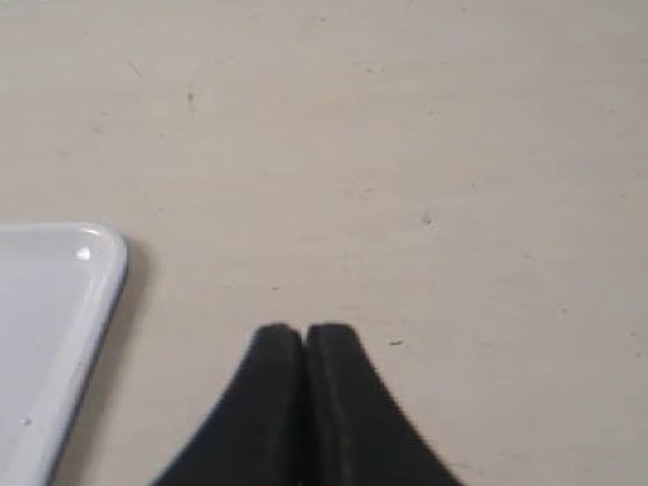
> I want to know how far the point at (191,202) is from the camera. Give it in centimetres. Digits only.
44
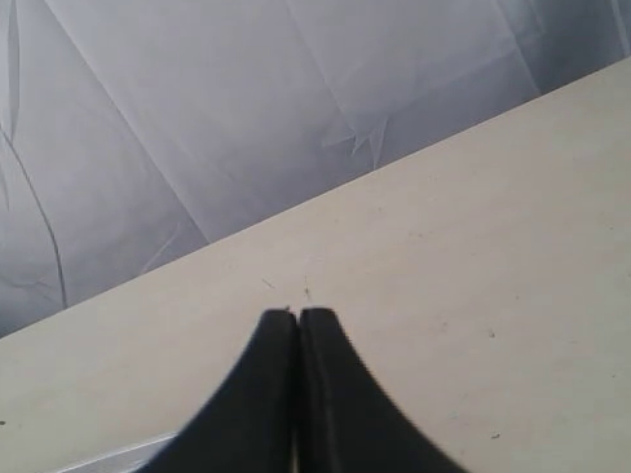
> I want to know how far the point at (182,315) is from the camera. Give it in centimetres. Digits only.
62
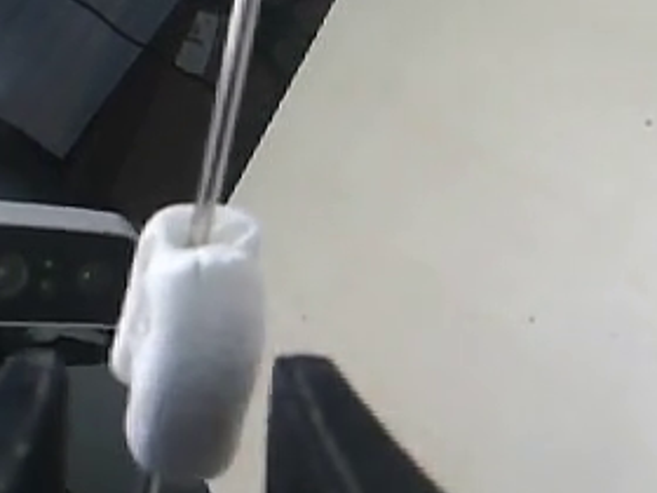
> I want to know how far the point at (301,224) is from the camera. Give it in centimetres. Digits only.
83
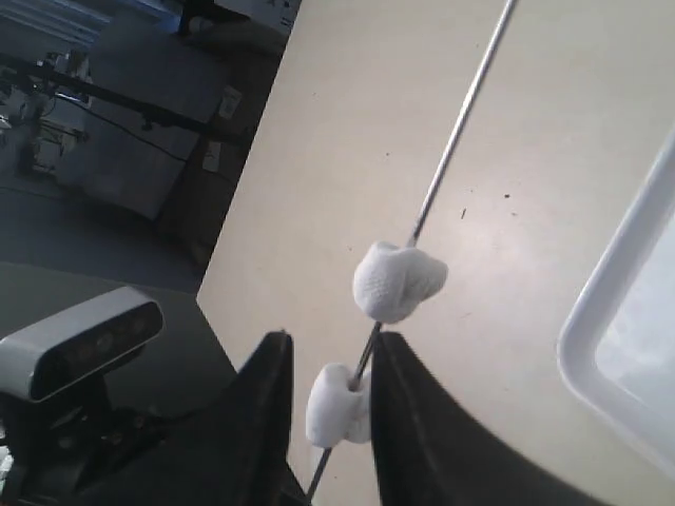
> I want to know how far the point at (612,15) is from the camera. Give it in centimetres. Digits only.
35
